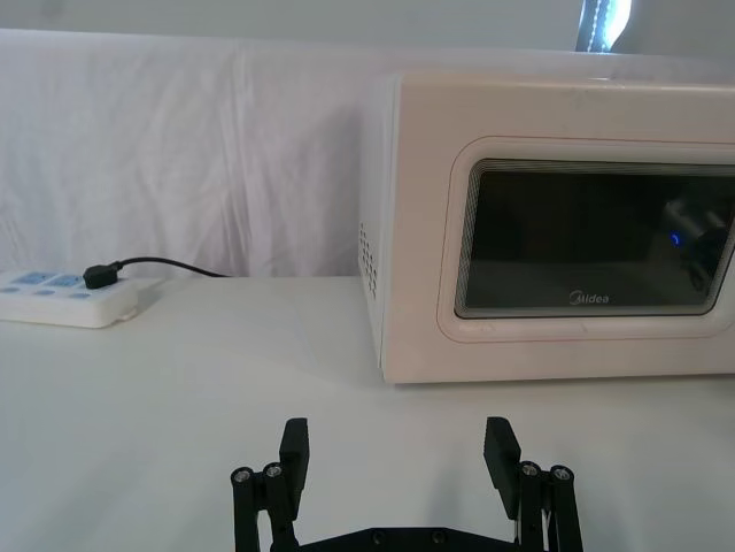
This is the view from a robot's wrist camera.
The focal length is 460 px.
Q1. What's the distance from my viewpoint to the point at [656, 53]?
A1. 86.3 centimetres.

Q2. If I'm looking through this camera, how far away is the point at [603, 529]?
A2. Somewhere near 26.4 centimetres.

Q3. How far is it from the point at [629, 108] over to the point at [417, 484]?
A3. Somewhere around 29.0 centimetres.

Q4. Using depth, how far is the point at [541, 124] from the point at [656, 53]?
A4. Close to 77.5 centimetres.

Q5. Verify: the point at [173, 74] has smaller depth from the camera than the point at [629, 108]. (yes/no)
A5. no

Q6. Estimate the distance between the camera and the point at [417, 484].
A6. Somewhere near 29.3 centimetres.

Q7. Can you tell how far the point at [541, 124] is from the camera?
A7. Roughly 30.6 centimetres from the viewpoint.

Q8. what is distance of the point at [641, 94] to the camera
A8. It's roughly 30.7 centimetres from the lens.

